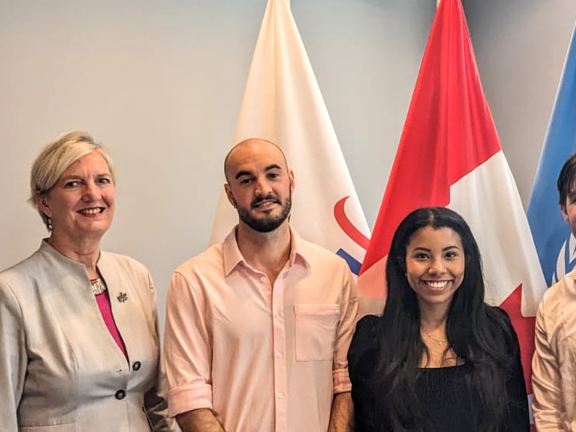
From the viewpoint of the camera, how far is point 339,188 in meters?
2.64

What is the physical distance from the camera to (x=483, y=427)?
1899 millimetres

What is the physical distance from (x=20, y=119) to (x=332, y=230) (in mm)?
971

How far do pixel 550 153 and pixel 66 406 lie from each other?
1.48m

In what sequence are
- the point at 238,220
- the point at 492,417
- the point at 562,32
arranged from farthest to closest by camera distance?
the point at 562,32
the point at 238,220
the point at 492,417

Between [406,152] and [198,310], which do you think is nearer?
[198,310]

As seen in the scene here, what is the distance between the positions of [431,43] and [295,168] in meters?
0.54

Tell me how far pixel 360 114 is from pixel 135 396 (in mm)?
1519

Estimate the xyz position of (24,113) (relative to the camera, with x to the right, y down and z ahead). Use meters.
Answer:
(-0.76, -0.30, 2.78)

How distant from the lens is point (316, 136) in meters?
2.68

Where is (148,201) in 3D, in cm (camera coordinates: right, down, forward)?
(-43, -5, 293)

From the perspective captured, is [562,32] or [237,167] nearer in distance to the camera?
[237,167]

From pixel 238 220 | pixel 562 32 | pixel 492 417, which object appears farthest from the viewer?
pixel 562 32

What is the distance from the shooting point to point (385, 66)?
3359mm

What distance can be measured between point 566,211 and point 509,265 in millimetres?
478

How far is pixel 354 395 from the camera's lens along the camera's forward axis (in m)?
2.03

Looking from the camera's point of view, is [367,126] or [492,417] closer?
[492,417]

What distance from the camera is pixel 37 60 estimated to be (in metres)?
2.81

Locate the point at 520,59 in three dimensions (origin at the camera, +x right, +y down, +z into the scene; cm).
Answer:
(85, -57, 325)

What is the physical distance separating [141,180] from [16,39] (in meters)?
0.54

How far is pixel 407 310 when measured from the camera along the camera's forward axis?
6.65 ft

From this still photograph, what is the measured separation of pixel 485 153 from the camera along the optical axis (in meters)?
2.52

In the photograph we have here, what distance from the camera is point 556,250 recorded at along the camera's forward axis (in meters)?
2.49
